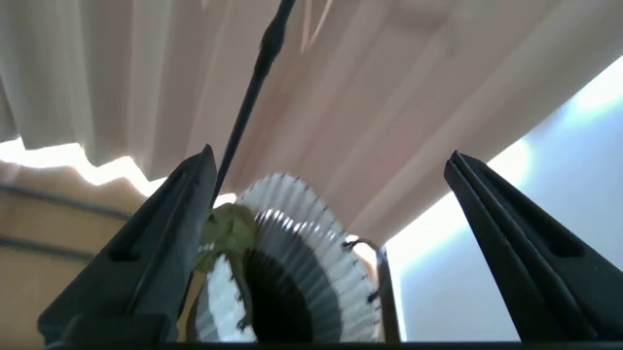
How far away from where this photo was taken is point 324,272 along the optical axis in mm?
814

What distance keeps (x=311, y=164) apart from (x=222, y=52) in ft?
1.544

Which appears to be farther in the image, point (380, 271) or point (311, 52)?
point (380, 271)

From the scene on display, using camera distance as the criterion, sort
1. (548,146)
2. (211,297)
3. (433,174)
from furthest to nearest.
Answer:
(433,174)
(548,146)
(211,297)

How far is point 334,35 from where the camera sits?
2.431ft

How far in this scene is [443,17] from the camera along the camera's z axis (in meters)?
0.720

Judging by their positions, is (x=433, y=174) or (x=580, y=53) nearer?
(x=580, y=53)

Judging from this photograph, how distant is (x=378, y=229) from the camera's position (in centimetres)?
129.7

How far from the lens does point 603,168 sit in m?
0.710

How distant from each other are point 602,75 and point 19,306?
1495 millimetres

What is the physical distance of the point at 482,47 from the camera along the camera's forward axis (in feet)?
2.455

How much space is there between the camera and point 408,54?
0.790 metres

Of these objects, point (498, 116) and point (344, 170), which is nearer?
point (498, 116)

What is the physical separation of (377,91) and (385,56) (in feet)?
0.343

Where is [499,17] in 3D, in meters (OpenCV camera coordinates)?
(0.434, -0.365, 0.708)

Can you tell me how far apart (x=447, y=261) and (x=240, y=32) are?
894mm

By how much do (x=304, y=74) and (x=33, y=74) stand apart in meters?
0.656

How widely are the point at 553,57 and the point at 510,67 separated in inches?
3.34

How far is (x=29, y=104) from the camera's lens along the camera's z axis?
81.8 centimetres

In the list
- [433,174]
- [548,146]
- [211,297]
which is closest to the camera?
[211,297]

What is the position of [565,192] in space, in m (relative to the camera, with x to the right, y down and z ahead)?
(0.627, 0.038, 0.761)

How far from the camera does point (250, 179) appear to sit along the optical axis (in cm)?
111.5

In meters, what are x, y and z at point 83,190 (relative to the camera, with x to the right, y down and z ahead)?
(-0.684, 0.041, 0.941)
